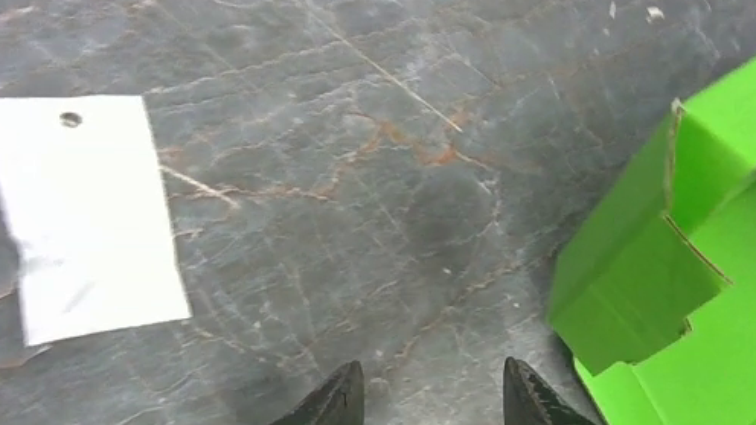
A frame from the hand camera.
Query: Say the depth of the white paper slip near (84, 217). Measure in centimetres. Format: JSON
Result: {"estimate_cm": 18.4}
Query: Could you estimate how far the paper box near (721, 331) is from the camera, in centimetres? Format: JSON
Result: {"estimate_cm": 24.4}
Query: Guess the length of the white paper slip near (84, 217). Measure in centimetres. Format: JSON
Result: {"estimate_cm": 7.7}
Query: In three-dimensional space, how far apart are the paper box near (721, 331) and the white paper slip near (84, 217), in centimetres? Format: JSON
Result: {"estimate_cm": 23.7}
